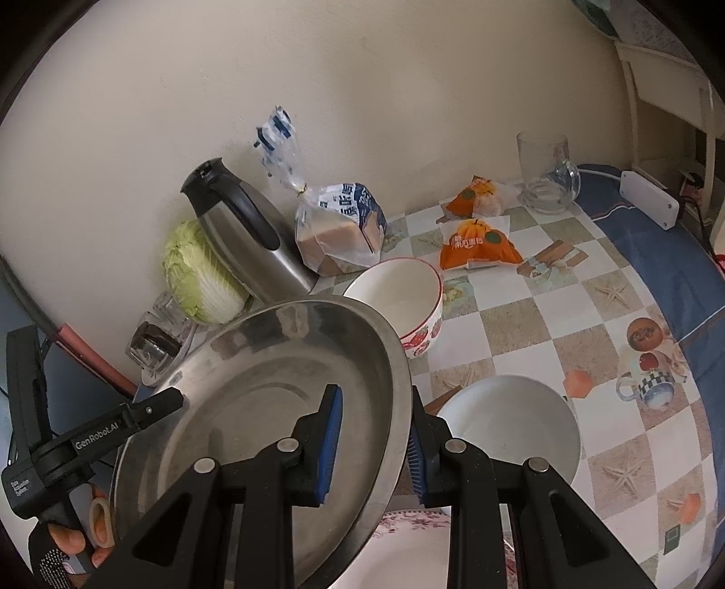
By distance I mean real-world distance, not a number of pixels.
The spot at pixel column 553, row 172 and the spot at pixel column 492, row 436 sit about 36.6 cm from each other.
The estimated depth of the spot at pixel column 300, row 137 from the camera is 38.9 cm.
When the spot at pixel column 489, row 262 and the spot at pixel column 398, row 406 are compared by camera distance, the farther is the spot at pixel column 489, row 262.
